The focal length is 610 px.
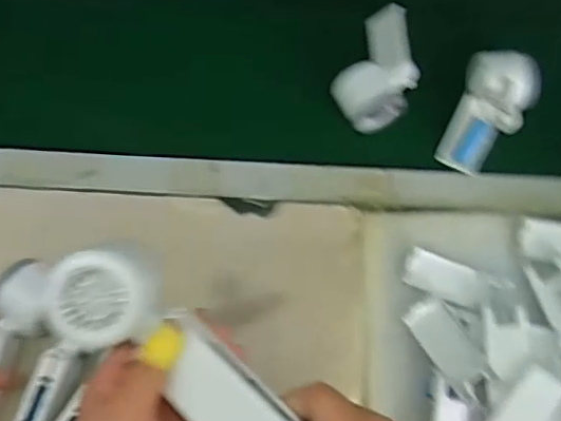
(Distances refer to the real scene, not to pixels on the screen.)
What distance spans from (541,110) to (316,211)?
0.28 meters

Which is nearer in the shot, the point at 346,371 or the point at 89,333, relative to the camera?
the point at 89,333

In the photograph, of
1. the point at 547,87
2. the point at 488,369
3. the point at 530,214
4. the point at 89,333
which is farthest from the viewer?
the point at 547,87

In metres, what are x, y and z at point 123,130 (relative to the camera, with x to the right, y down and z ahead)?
(-0.180, -0.092, 0.699)

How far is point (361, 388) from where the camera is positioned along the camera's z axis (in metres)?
0.58

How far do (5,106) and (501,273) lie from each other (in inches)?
21.44

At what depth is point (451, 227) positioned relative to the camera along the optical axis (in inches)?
24.52

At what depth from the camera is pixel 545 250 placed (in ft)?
1.97

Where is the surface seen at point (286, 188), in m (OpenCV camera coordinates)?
(0.007, -0.023, 0.644)

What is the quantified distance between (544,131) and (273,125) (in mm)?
299

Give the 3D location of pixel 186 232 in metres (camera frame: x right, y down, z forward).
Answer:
(-0.096, 0.023, 0.627)

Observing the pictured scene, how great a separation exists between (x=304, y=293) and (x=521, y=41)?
413mm

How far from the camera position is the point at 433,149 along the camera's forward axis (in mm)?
654

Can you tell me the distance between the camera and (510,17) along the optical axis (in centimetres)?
76.1

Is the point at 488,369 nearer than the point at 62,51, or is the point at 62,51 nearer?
the point at 488,369

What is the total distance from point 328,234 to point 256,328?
119 millimetres

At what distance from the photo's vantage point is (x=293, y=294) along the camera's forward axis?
60.4cm

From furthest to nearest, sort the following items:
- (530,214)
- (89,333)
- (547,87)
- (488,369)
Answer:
(547,87), (530,214), (488,369), (89,333)

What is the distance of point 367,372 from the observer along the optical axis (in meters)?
0.58

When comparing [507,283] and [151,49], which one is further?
[151,49]

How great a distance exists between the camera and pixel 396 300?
596 mm

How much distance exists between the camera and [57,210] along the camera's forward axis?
62.1 cm

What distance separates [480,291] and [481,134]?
0.536ft
